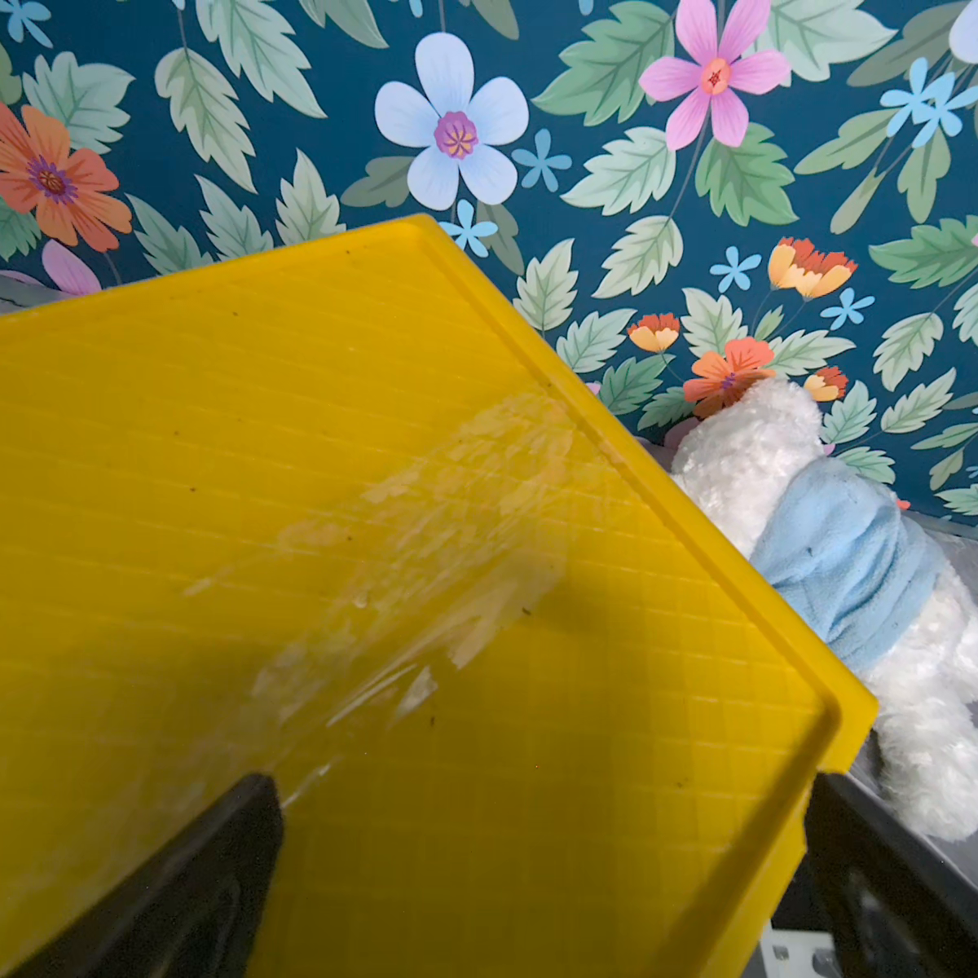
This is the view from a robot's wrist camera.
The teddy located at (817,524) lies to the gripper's right.
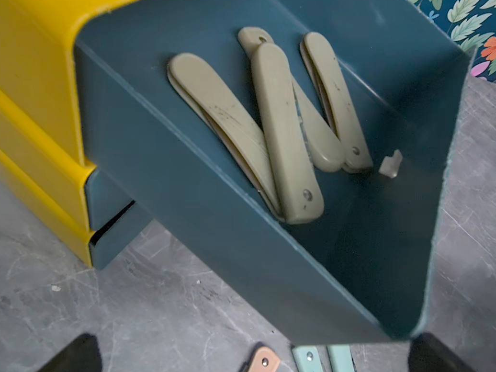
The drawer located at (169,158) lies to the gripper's left.
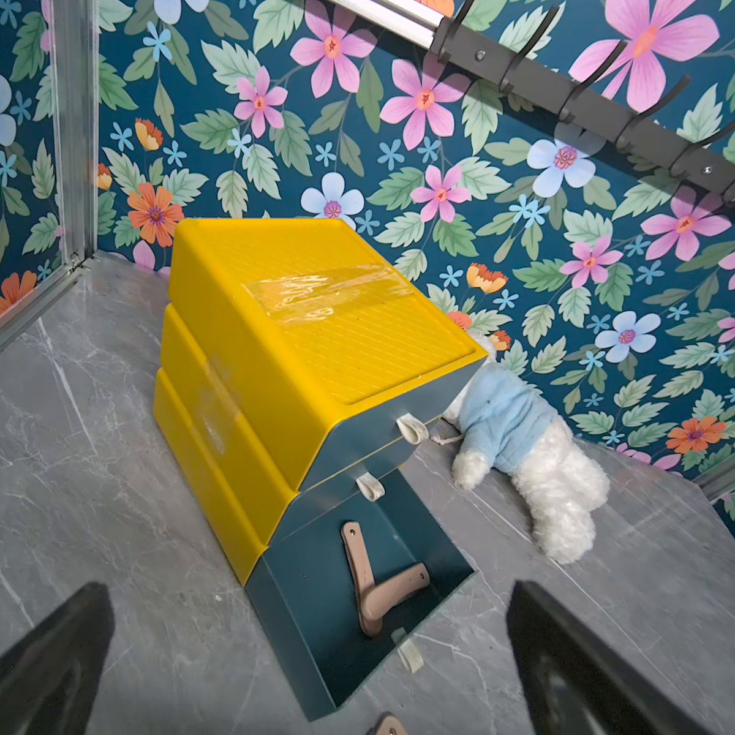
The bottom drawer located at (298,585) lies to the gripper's left.
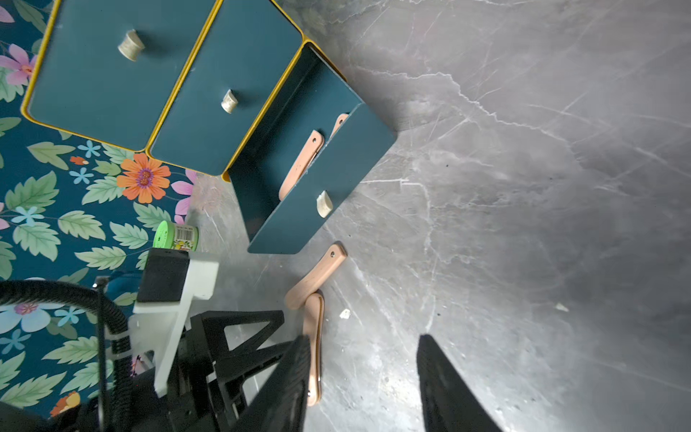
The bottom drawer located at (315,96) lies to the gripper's left.
